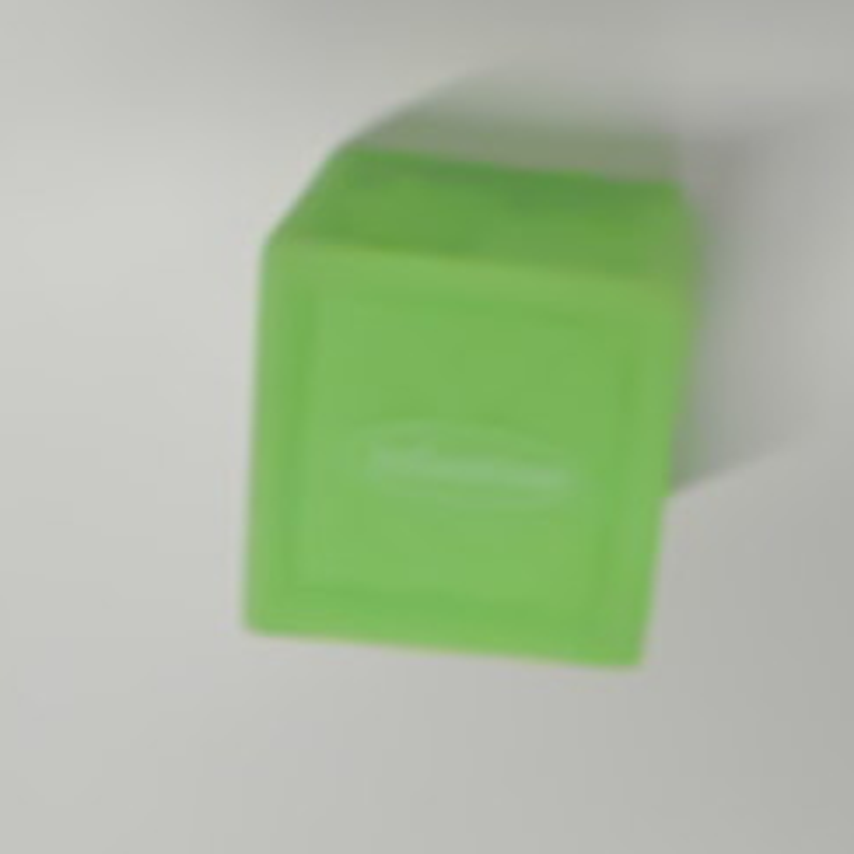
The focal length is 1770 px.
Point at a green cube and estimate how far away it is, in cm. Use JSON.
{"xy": [477, 327], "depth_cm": 21.9}
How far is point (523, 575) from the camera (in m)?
0.228
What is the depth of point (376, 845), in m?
0.302
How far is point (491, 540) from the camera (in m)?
0.227
